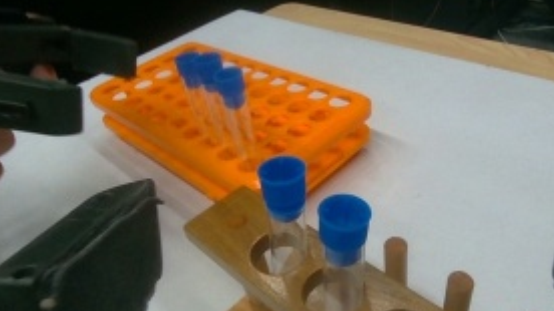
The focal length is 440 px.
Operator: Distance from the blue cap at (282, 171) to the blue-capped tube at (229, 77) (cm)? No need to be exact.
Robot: 11
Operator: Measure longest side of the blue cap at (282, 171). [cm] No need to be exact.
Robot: 2
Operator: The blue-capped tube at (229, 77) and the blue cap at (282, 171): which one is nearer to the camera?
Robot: blue cap
